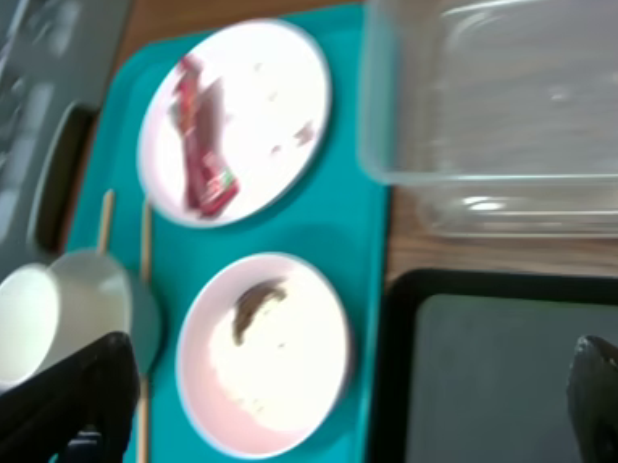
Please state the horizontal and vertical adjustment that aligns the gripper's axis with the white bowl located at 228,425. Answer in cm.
left 7.7 centimeters, down 20.9 centimeters
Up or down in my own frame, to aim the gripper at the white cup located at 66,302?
down
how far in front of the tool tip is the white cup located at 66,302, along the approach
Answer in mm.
about 201 millimeters
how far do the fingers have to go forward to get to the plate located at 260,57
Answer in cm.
about 38.8 centimeters
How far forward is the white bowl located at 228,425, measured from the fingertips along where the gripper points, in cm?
about 15.8 centimeters
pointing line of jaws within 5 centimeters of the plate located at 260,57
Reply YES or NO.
NO
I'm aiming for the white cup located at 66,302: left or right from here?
left
